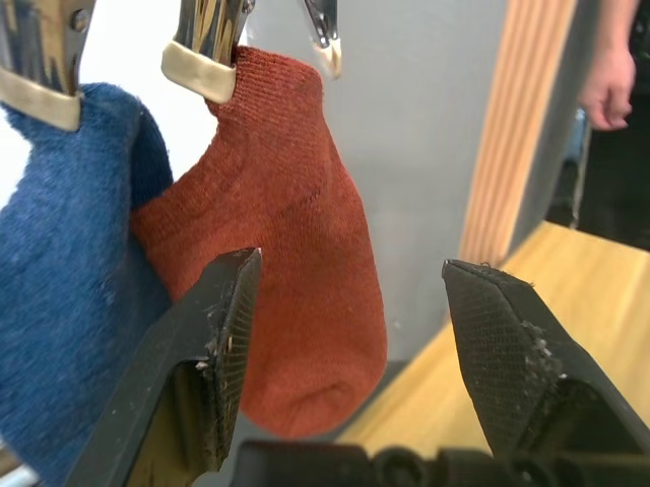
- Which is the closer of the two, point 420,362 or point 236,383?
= point 236,383
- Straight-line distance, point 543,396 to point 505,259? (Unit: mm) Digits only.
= 394
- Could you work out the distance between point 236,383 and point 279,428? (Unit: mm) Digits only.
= 134
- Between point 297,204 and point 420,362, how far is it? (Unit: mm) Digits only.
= 186
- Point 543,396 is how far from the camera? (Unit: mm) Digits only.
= 64
